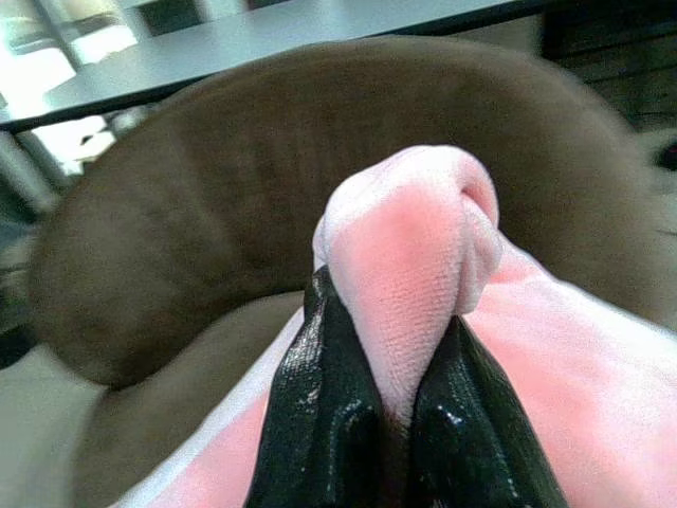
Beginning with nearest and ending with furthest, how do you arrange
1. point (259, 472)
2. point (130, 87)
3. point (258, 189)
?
point (259, 472), point (258, 189), point (130, 87)

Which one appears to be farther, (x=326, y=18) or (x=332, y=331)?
(x=326, y=18)

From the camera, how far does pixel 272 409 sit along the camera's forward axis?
0.061m

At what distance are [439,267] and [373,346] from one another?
1.5 cm

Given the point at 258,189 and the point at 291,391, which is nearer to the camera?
the point at 291,391

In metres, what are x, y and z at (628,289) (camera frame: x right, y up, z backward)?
(0.273, -0.037, -0.401)

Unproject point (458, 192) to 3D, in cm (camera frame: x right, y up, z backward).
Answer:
(1.9, 0.9, -6.9)

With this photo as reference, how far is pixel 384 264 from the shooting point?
0.214 ft

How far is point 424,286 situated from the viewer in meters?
0.064

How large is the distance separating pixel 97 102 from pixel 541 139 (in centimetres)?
84.0

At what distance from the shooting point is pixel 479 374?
6.1cm

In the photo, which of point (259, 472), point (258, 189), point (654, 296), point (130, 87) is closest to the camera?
point (259, 472)

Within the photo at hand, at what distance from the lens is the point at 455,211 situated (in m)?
0.066

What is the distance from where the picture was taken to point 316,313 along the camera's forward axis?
7.1 centimetres

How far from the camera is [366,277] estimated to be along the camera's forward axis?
0.066m

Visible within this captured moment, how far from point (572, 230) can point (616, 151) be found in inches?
3.63

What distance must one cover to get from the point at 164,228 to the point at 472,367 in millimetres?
694

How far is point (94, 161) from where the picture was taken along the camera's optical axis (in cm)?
68.5

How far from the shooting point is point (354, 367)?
6.1cm

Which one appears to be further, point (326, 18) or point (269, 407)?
point (326, 18)

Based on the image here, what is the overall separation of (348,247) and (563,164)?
0.454 meters

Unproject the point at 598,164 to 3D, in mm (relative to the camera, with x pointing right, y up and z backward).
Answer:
(263, 86, -432)

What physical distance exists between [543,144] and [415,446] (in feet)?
1.572
